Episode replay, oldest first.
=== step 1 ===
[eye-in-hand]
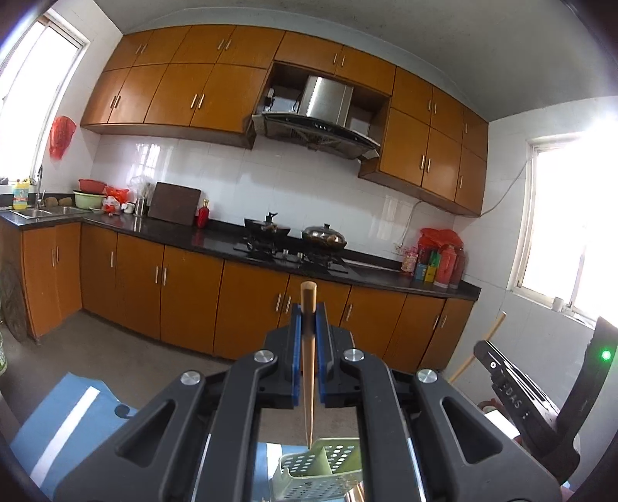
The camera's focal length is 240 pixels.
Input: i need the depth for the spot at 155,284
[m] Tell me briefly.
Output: Roughly 1.22m.
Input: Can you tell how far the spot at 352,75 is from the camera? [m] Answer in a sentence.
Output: Its depth is about 1.34m.
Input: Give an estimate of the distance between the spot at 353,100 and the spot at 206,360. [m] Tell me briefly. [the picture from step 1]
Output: Close to 2.24m.
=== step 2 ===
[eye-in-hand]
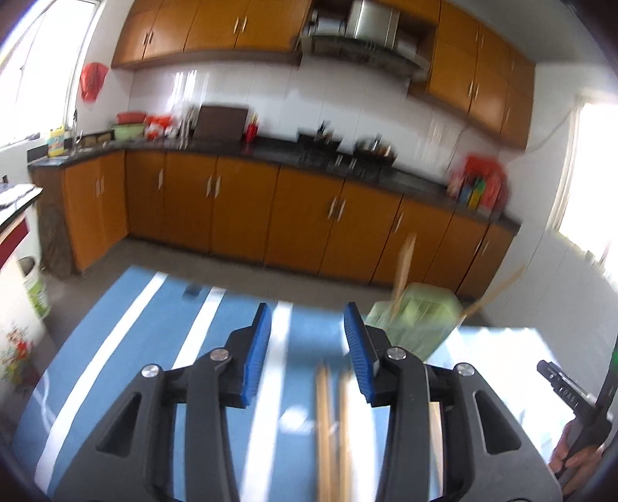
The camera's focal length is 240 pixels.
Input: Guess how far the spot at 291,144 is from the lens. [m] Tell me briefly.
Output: 1.70m or so.
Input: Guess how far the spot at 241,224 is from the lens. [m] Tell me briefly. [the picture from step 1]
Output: Around 1.78m.
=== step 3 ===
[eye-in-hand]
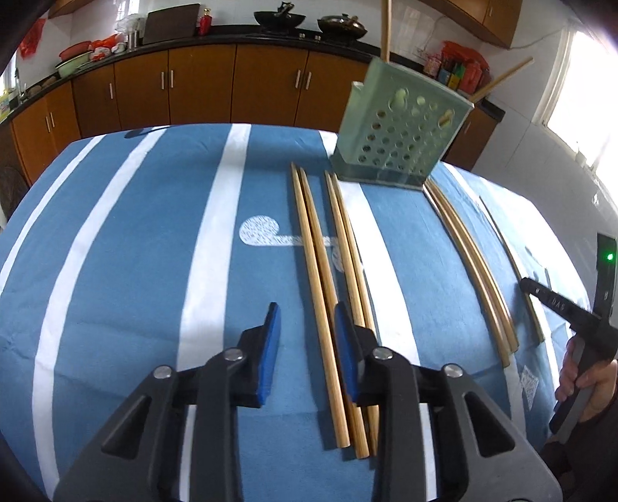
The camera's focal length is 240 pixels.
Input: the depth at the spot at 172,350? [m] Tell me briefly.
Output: 0.12m or so.
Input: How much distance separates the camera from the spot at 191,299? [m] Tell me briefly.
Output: Around 0.14m.
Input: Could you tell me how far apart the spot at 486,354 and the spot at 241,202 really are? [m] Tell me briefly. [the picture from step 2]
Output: ~1.38m
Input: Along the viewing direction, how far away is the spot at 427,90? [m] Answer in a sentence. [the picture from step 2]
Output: Its depth is about 1.17m.
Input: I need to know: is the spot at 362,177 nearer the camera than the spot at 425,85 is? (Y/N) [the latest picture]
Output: N.
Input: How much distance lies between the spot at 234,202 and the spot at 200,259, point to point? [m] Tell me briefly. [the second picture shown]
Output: Just about 0.51m.
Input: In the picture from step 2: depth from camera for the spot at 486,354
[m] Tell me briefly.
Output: Estimated at 0.42m.
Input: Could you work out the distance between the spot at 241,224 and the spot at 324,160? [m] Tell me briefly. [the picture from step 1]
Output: 0.83m
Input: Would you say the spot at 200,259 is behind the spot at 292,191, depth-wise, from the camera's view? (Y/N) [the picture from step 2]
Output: Y.
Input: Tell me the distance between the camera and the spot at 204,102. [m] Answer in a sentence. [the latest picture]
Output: The spot at 204,102 sits about 1.04m away.
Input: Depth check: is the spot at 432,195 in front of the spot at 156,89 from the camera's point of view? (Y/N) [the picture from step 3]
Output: Y.
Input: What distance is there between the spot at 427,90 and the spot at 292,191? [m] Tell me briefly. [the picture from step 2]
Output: About 1.17m, straight-line.
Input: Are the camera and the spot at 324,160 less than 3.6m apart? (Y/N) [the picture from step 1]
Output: Y.
